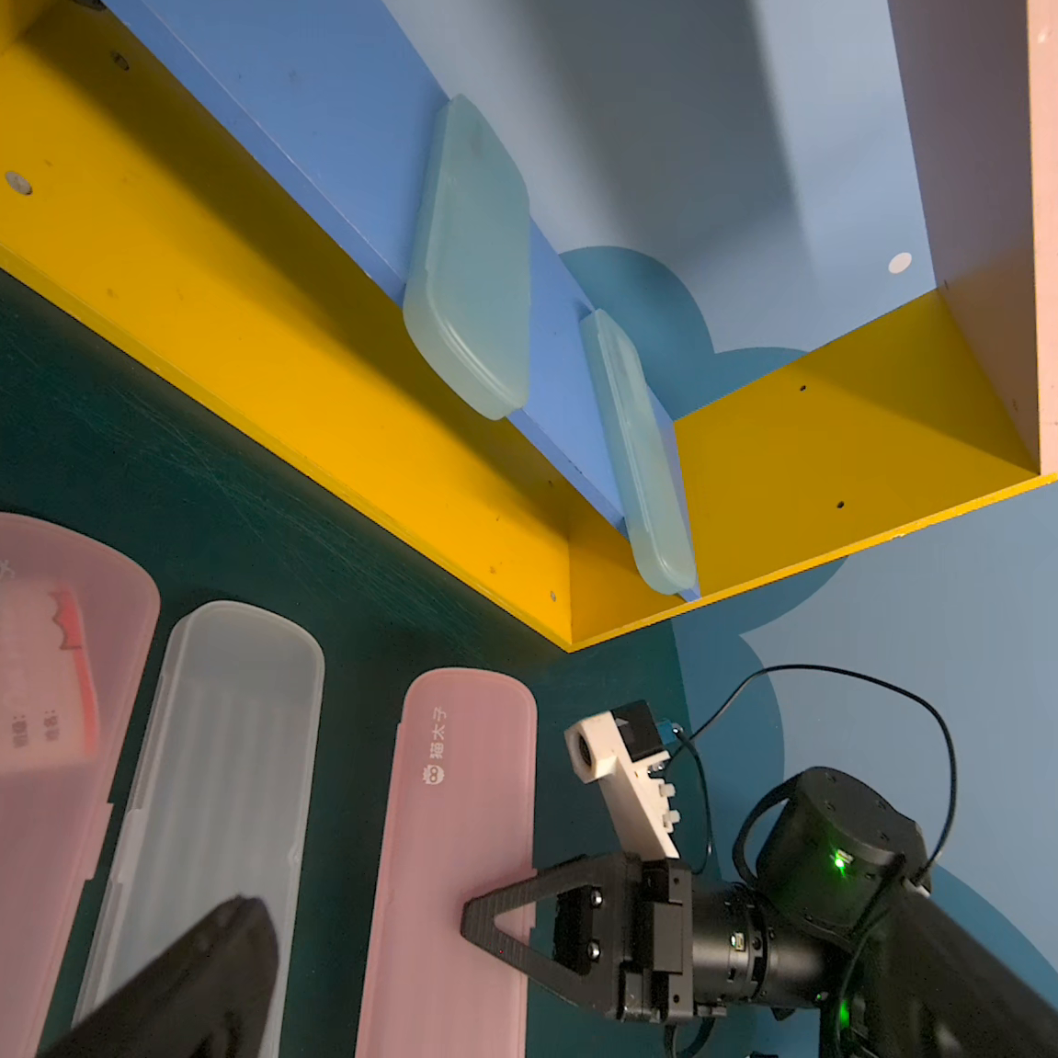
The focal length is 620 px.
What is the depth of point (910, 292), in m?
0.739
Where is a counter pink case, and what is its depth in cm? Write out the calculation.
Position in the image: (441, 1006)
Edges: (381, 861), (533, 870)
Size in pixels = √((533 - 381)² + (870 - 861)²) = 152 px
Actual size ≈ 7.5 cm
Depth = focal length × actual size / size in pixels = 620 × 7.5 / 152 = 30.6 cm
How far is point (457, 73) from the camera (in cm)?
48.3
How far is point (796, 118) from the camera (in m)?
0.548
